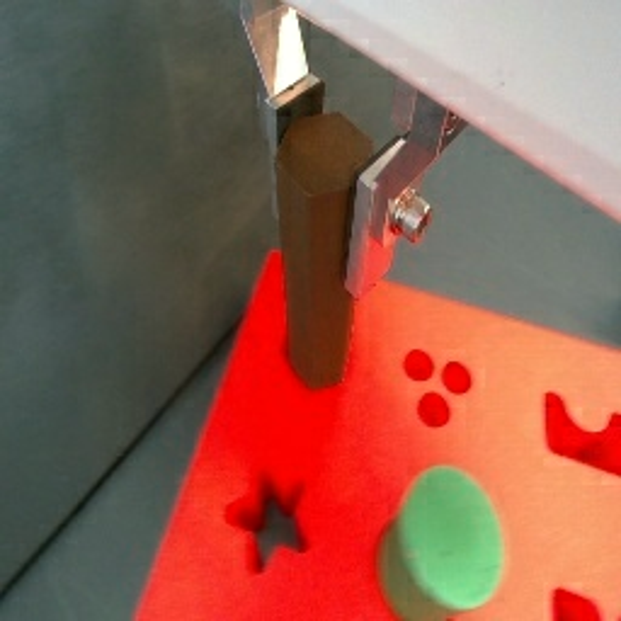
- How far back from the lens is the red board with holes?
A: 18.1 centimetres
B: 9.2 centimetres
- A
